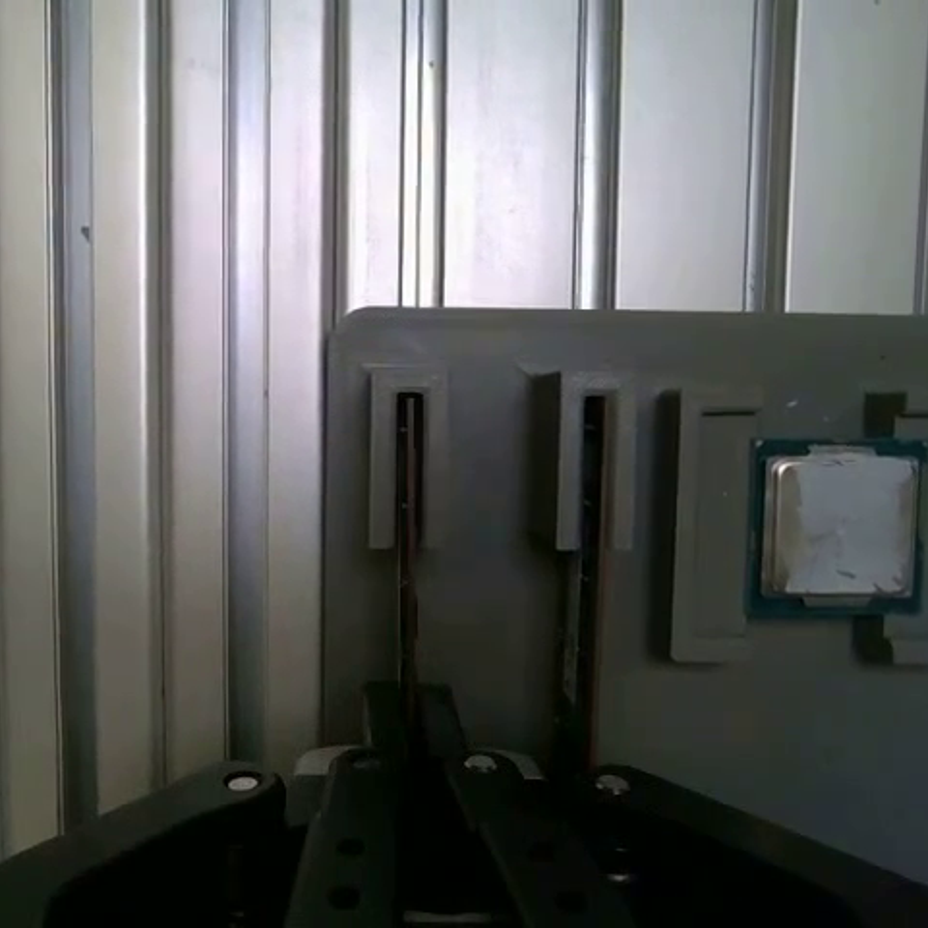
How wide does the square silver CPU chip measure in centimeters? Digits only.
3.2

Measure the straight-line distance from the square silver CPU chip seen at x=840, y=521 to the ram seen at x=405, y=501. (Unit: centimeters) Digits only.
9.0

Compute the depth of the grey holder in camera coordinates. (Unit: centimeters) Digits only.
17.0

